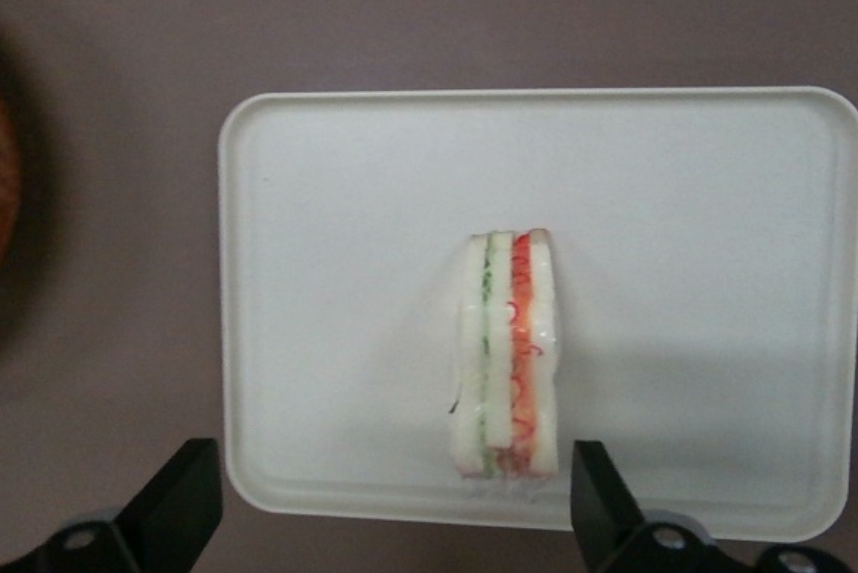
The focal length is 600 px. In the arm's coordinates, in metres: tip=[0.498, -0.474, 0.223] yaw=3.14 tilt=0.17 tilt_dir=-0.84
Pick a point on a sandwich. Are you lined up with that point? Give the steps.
Sandwich: at (505, 354)
Where the gripper would land: (456, 343)
Gap right in the image ≈ 0.026 m
Gap up in the image ≈ -0.004 m
Image right, in the arm's axes = (cos(yaw), sin(yaw)) = (cos(3.14), sin(3.14)) = (-1.000, 0.002)
Image up, in the arm's axes = (-sin(yaw), cos(yaw)) = (-0.002, -1.000)
Move = gap right × image right + gap up × image up = 0.026 × (-1.000, 0.002) + (-0.004) × (-0.002, -1.000) = (-0.026, 0.004) m
New position = tip + move = (0.498, -0.474) + (-0.026, 0.004) = (0.472, -0.470) m
Distance to move = √((-0.026)² + 0.004²) = 0.026 m
Lined up (within 0.02 m)? 0.026 ≥ 0.02, so no
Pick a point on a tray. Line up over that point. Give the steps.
Tray: at (689, 220)
Where the gripper would land: (456, 343)
Gap right in the image ≈ 0.135 m
Gap up in the image ≈ 0.064 m
Image right, in the arm's axes = (cos(yaw), sin(yaw)) = (cos(3.14), sin(3.14)) = (-1.000, 0.002)
Image up, in the arm's axes = (-sin(yaw), cos(yaw)) = (-0.002, -1.000)
Move = gap right × image right + gap up × image up = 0.135 × (-1.000, 0.002) + 0.064 × (-0.002, -1.000) = (-0.135, -0.064) m
New position = tip + move = (0.498, -0.474) + (-0.135, -0.064) = (0.363, -0.538) m
Distance to move = √((-0.135)² + (-0.064)²) = 0.149 m
Lined up already (within 0.02 m)? 0.149 ≥ 0.02, so no
